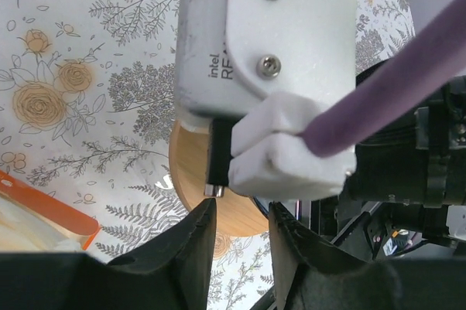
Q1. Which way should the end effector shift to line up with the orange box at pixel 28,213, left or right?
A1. To reach the orange box at pixel 28,213, the hand has to go left.

